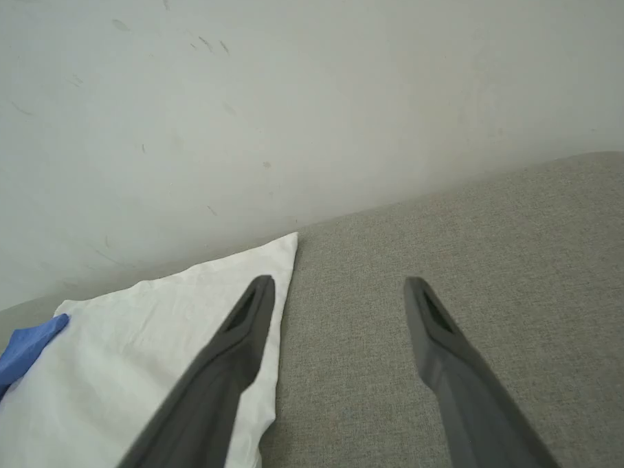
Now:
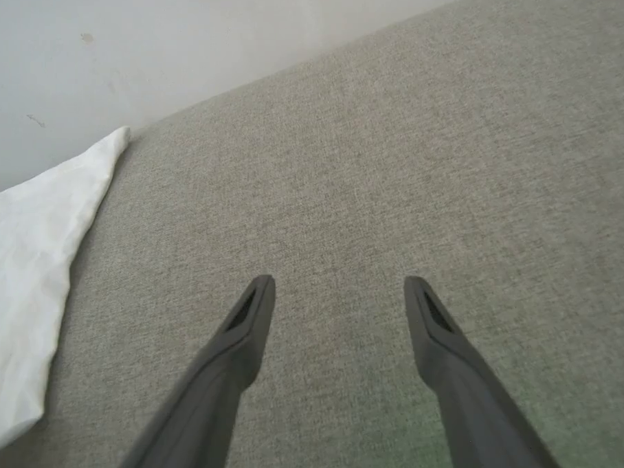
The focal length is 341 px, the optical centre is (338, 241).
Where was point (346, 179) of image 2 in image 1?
[463, 296]
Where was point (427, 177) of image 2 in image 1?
[518, 303]
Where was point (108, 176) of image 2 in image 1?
[292, 267]
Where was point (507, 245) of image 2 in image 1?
[570, 353]
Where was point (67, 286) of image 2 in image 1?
[279, 339]
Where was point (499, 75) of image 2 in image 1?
[566, 238]
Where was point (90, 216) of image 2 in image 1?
[285, 294]
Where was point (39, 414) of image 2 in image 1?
[274, 417]
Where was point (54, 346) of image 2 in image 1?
[277, 377]
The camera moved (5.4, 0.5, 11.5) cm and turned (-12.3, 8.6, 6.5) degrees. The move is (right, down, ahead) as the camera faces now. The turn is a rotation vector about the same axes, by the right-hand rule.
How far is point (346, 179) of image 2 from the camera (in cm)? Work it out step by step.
In image 1: (463, 296)
Lens distortion: small
Without the rotation = (463, 296) rotated by (12.3, -8.6, -6.5) degrees = (408, 211)
Parallax in x = 408 - 346 = 62 px
Pixels from centre = 408 - 338 = 70 px
Depth = (focal length × move right - pixels from centre × move ahead) / parallax = (341 × 5.4 - 70 × 11.5) / 62 = (1841.4 - 805) / 62 = 1036.4 / 62 = 16.7 cm
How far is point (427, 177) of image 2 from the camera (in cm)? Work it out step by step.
In image 1: (518, 303)
Lens distortion: small
Without the rotation = (518, 303) rotated by (12.3, -8.6, -6.5) degrees = (457, 211)
Parallax in y = 211 - 177 = 34 px
Pixels from centre = 211 - 241 = -30 px
Depth = (focal length × move down - pixels from centre × move ahead) / parallax = (341 × 0.5 - (-30) × 11.5) / 34 = (170.5 - (-345)) / 34 = 515.5 / 34 = 15.2 cm
